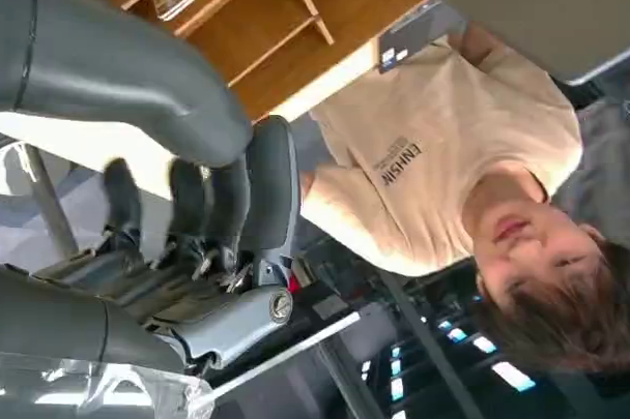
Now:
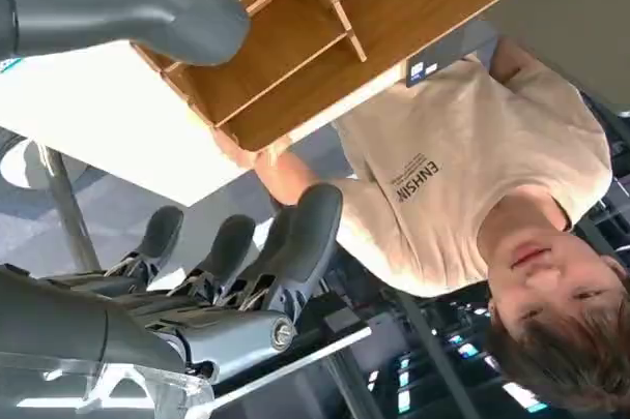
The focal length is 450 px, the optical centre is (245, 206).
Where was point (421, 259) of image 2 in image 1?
[410, 239]
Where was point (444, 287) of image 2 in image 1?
[433, 265]
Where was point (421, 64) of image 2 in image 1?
[392, 50]
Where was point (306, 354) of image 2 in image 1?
[297, 342]
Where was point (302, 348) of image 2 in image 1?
[292, 336]
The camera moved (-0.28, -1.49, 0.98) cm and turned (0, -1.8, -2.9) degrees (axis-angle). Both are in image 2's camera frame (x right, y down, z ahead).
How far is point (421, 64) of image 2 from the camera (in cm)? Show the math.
In image 1: (392, 50)
Lens distortion: small
Corrected for the turn = (392, 50) rotated by (0, 1.8, 2.9) degrees = (416, 56)
Disparity in y = 56 − 64 = -8 px, too small to triangulate
Depth by eye ≈ 56.2 cm
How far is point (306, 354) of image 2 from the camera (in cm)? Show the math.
In image 1: (297, 342)
Lens distortion: small
Corrected for the turn = (297, 342) rotated by (0, 1.8, 2.9) degrees = (304, 345)
Disparity in y = 345 − 354 = -9 px, too small to triangulate
Depth by eye ≈ 94.0 cm
